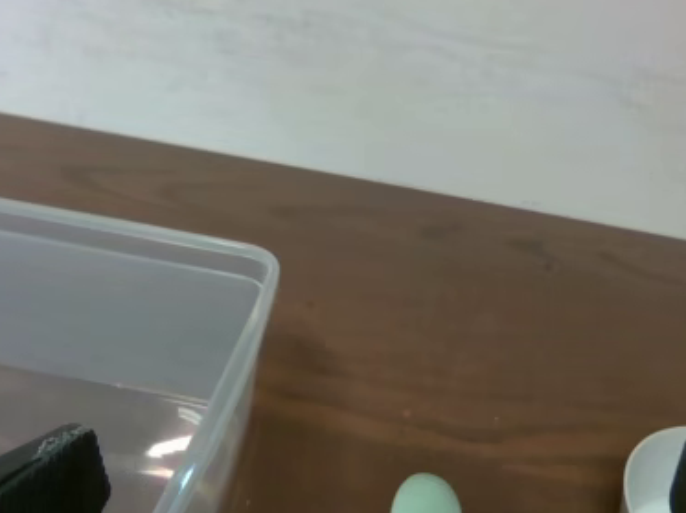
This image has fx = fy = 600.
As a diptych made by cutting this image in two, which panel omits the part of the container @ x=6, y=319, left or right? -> Right.
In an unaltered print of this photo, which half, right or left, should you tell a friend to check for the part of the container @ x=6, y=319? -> Left.
